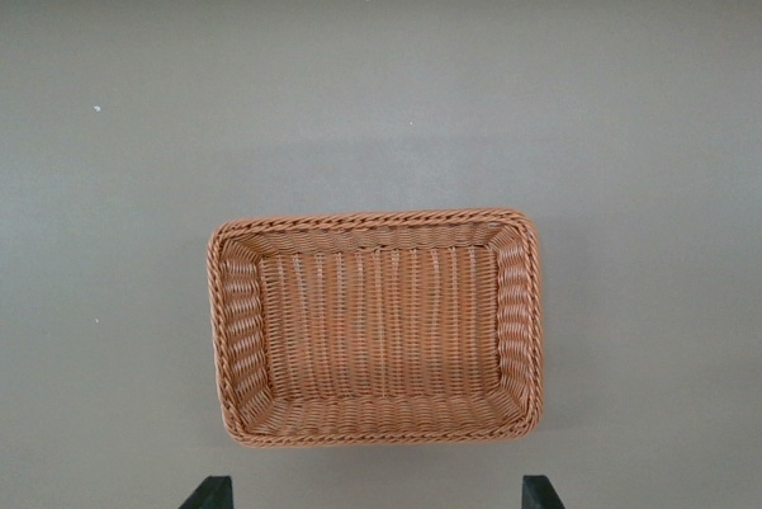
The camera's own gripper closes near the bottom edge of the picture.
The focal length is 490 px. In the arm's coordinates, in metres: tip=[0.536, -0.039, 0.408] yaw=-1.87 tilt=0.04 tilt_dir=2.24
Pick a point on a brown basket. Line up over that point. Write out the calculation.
Brown basket: pixel (370, 328)
Where the gripper would land: (409, 312)
Error right in the image ≈ -0.046 m
Error up in the image ≈ -0.018 m
Image right, in the arm's axes = (cos(yaw), sin(yaw)) = (cos(-1.87), sin(-1.87)) = (-0.295, -0.956)
Image up, in the arm's axes = (-sin(yaw), cos(yaw)) = (0.956, -0.295)
Move = error right × image right + error up × image up = -0.046 × (-0.295, -0.956) + (-0.018) × (0.956, -0.295) = (-0.004, 0.049) m
Target = tip + move = (0.536, -0.039) + (-0.004, 0.049) = (0.532, 0.010) m
Distance to move = √((-0.004)² + 0.049²) = 0.049 m
Lined up before moving (within 0.02 m)? 0.049 ≥ 0.02, so no
